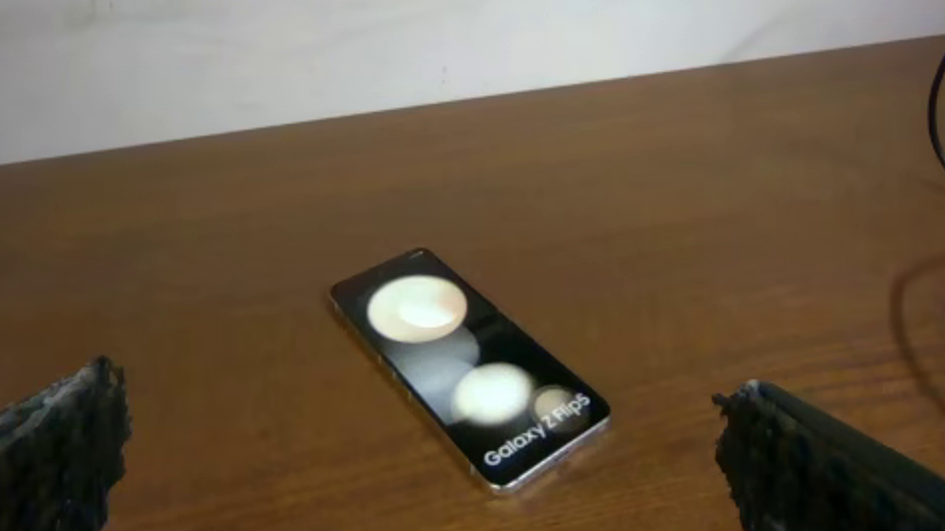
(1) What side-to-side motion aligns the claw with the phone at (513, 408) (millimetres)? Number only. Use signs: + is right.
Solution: +36
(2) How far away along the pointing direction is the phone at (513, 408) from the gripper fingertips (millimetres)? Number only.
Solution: 156
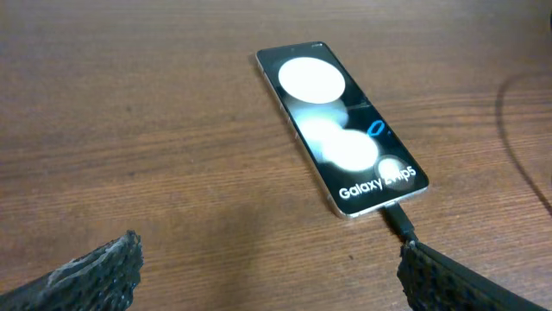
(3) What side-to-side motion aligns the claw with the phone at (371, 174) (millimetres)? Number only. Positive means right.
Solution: +65
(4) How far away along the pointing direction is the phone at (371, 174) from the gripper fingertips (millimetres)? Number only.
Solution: 94
